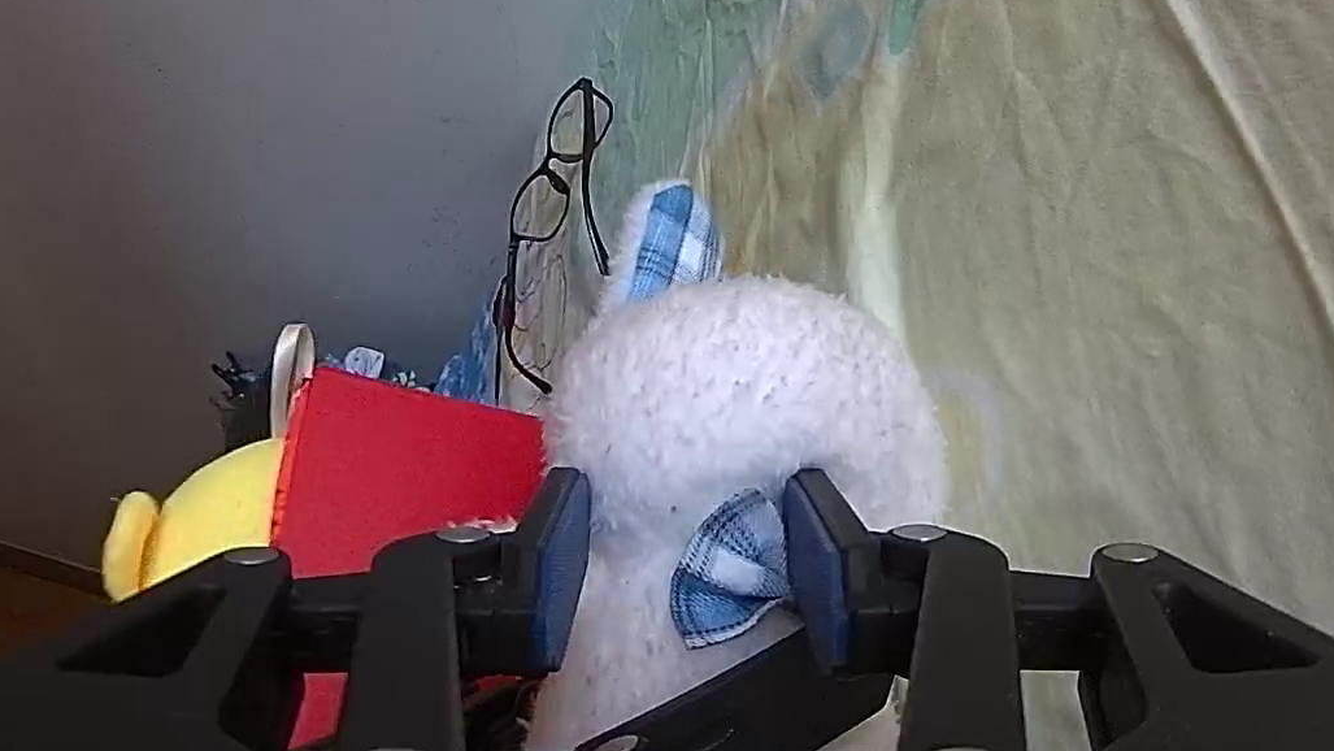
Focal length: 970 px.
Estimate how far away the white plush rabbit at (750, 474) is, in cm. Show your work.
Actual size ~ 6.0 cm
Opposite edges: (553, 464), (945, 484)
Size in the image = sqrt((945 - 553)**2 + (484 - 464)**2) = 393 px
Distance = focal length * actual size / size in the image = 970 * 6.0 / 393 = 14.8 cm
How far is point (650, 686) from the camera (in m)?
0.129
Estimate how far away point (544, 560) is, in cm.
10.6
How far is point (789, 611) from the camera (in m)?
0.130
